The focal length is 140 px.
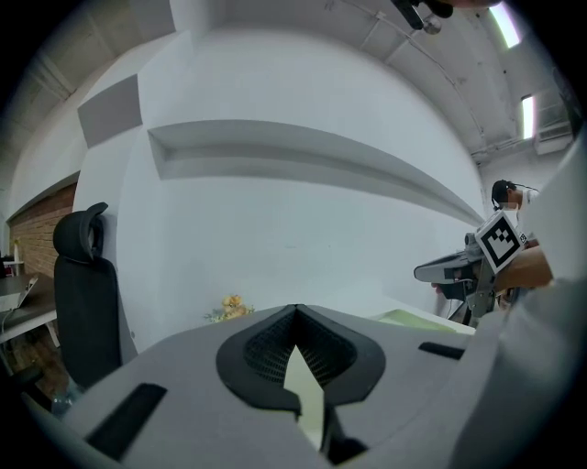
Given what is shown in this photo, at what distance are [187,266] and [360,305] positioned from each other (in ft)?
2.590

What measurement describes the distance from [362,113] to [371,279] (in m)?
0.853

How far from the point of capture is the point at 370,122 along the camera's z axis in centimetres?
50.7

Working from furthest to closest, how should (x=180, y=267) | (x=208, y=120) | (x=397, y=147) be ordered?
(x=397, y=147) > (x=180, y=267) > (x=208, y=120)

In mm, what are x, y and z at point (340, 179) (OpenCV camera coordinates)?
(229, -273, 634)

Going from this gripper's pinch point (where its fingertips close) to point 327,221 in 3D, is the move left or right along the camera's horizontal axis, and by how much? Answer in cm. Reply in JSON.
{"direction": "right", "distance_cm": 14.4}

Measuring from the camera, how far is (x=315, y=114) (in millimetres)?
434

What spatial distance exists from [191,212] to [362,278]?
84.2cm

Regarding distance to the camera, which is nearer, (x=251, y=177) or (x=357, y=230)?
(x=251, y=177)

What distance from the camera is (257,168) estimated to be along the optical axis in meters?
0.537

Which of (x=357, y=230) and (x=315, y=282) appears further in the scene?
(x=357, y=230)

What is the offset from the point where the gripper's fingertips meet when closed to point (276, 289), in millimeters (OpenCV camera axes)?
(-80, 175, 433)

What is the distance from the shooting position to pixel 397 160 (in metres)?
0.568

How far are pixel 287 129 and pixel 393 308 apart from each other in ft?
2.907

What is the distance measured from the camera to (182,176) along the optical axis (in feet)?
1.504

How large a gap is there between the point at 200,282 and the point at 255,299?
0.755 feet

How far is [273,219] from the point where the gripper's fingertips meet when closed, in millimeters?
463

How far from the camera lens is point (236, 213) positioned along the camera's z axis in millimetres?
513

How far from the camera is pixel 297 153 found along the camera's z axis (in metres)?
0.582

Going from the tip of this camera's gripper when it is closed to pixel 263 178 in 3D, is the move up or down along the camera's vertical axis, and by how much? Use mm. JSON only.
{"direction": "up", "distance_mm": 287}

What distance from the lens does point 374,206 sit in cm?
68.5

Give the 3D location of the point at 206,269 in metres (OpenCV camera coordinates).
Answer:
(-0.338, 0.137, 0.477)

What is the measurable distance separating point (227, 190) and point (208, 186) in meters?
0.079

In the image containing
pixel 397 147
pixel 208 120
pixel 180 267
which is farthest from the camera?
pixel 397 147

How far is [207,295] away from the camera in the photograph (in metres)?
0.471

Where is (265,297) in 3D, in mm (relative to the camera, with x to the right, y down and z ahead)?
(-117, 257, 531)

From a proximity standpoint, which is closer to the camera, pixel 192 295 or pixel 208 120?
pixel 208 120
